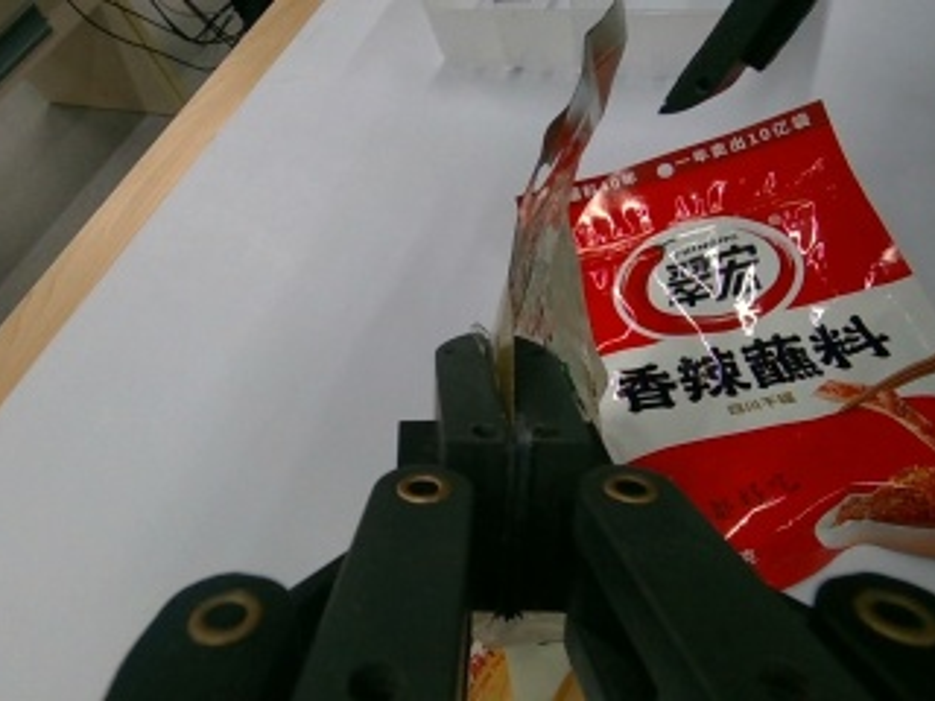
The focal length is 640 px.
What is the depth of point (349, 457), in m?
0.314
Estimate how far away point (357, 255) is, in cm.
38.4
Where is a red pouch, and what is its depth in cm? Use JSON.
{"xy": [799, 398], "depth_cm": 25.8}
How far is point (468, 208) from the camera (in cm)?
38.1
